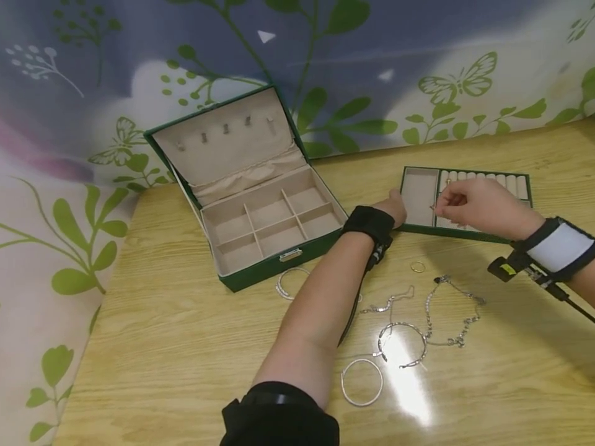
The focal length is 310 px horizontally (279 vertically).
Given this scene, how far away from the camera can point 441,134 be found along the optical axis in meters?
0.601

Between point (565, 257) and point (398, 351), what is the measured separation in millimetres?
237

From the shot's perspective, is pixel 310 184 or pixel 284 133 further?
pixel 310 184

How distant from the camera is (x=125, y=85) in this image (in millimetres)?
505

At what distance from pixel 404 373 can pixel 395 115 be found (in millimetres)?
478

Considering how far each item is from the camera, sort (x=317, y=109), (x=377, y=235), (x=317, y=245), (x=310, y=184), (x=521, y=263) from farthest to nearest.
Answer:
(x=310, y=184) → (x=317, y=109) → (x=317, y=245) → (x=377, y=235) → (x=521, y=263)

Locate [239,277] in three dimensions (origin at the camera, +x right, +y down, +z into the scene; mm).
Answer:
(-93, 99, 518)

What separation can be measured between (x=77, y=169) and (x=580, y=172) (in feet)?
2.967

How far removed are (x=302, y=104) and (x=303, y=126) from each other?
0.153 feet

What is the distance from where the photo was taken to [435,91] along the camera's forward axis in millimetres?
500

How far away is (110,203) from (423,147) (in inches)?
25.48

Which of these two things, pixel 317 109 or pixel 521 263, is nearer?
pixel 521 263

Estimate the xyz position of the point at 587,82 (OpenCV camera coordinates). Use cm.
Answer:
(51.5, -27.7, 51.4)

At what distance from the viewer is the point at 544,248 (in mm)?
282

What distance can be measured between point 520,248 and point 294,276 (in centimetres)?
32.0

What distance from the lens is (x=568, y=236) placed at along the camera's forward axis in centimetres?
28.1

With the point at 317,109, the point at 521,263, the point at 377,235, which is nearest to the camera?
the point at 521,263

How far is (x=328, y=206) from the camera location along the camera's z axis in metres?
0.574

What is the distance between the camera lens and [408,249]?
0.502m

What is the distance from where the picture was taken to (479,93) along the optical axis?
494 millimetres

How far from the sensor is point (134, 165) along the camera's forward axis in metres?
0.658

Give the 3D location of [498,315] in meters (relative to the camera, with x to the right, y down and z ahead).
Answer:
(0.280, 0.143, 0.412)

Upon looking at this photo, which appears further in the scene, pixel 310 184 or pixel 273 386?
pixel 310 184
